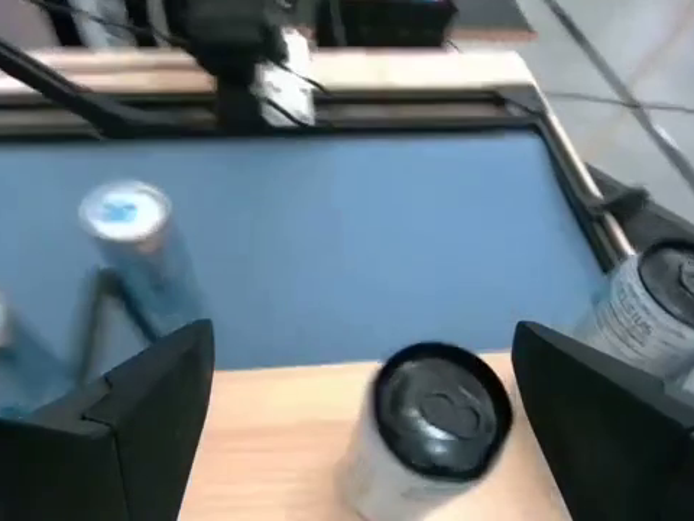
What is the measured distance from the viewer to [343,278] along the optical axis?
44.4 centimetres

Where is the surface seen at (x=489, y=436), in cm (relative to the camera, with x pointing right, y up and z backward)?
(5.6, -6.9, -18.6)

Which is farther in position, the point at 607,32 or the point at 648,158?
the point at 607,32

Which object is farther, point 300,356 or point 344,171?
point 344,171

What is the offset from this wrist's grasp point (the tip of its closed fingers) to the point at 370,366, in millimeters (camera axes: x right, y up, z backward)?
(12, -61, -243)

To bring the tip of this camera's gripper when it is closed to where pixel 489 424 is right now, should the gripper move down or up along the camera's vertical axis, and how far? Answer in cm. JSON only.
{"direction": "down", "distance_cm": 4.6}

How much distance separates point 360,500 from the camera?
26.8 cm

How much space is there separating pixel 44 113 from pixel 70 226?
17.4cm

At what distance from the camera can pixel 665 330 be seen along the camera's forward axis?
0.222 meters

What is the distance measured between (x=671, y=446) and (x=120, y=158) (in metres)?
0.548

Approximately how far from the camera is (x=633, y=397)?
2.87 inches

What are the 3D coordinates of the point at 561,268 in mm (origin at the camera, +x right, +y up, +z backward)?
(214, -8, -479)

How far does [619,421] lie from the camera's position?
76 millimetres

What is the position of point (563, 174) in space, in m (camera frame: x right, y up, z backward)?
(0.248, 0.099, -0.550)

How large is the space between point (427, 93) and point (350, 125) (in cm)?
12.3

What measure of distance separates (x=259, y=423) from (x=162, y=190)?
0.285m

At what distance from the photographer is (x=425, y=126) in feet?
1.882

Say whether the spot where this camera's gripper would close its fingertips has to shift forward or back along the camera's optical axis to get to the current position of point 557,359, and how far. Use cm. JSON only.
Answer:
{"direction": "back", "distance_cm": 1.9}

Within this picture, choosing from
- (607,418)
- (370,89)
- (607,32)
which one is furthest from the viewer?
(607,32)

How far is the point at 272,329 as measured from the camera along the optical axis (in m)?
0.406

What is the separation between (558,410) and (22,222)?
0.508 meters

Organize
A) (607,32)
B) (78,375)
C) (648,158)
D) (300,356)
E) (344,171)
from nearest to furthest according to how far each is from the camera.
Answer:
(78,375), (300,356), (344,171), (648,158), (607,32)

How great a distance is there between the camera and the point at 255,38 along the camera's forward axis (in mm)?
466

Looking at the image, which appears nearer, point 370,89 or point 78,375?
point 78,375

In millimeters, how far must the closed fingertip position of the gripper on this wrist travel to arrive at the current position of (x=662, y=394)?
56

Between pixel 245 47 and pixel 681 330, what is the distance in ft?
1.443

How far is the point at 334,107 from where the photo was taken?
1.894 ft
